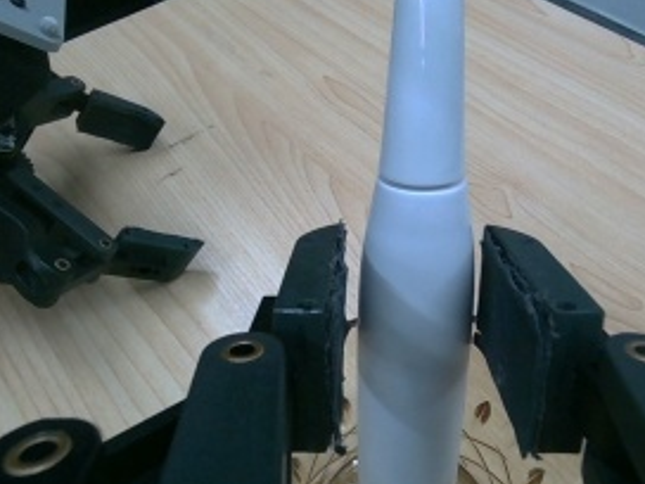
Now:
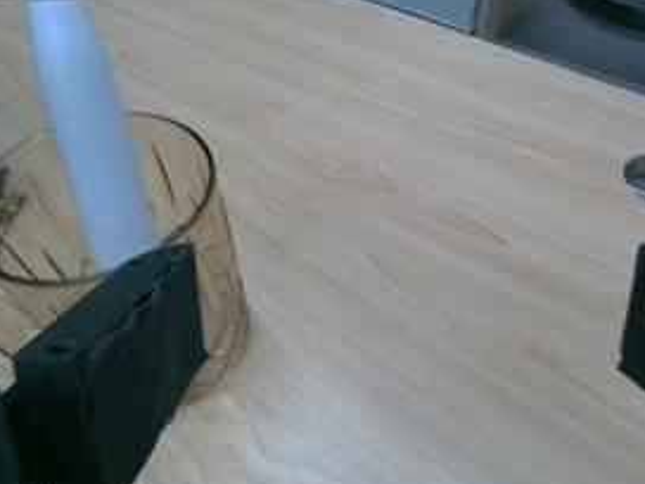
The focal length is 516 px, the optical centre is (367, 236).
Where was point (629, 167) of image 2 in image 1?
out of view
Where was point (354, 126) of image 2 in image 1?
[624, 231]
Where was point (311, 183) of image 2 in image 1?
hidden
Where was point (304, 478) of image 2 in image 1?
out of view
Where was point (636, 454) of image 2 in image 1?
out of view
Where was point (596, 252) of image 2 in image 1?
out of view
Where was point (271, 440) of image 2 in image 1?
out of view
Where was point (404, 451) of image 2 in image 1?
out of view
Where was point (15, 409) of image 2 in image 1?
on the gripper
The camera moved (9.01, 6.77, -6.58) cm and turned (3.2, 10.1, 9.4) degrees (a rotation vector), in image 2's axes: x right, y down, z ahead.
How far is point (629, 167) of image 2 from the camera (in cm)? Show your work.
In image 1: out of view, so can't triangulate
Depth by eye: about 32.8 cm
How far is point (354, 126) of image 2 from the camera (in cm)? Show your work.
In image 1: (624, 231)
Lens distortion: small
Corrected for the turn = (624, 231) rotated by (-3.2, -10.1, -9.4) degrees = (517, 227)
Parallax in x = 517 - 354 = 163 px
Pixels from centre = 517 - 367 = 150 px
Depth = (focal length * move right - pixels from centre * move ahead) / parallax = (516 * 9.01 - 150 * (-6.58)) / 163 = (4649.16 - (-987)) / 163 = 5636.16 / 163 = 34.6 cm
